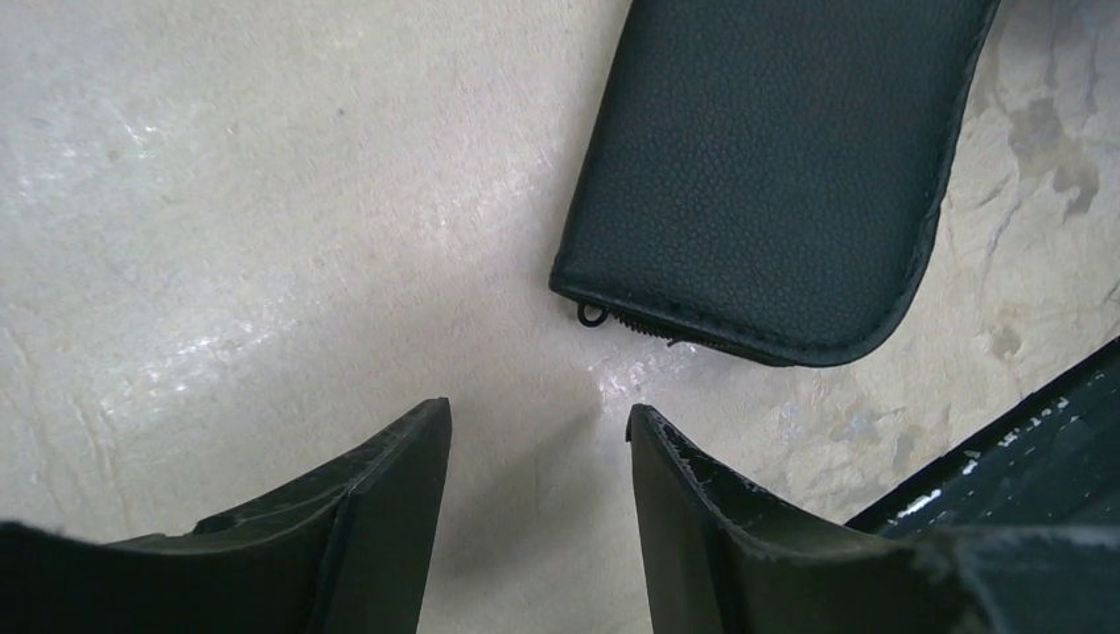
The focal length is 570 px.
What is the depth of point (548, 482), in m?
0.17
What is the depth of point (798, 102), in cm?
14.6
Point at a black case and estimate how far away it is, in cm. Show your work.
Position in the image: (748, 243)
Endpoints: (599, 110), (940, 202)
Size in the image = sqrt((940 - 599)**2 + (202 - 110)**2) = 353 px
Real size ~ 9.3 cm
Depth = focal length * real size / size in the image = 570 * 9.3 / 353 = 15.0 cm
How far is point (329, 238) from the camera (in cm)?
14.8
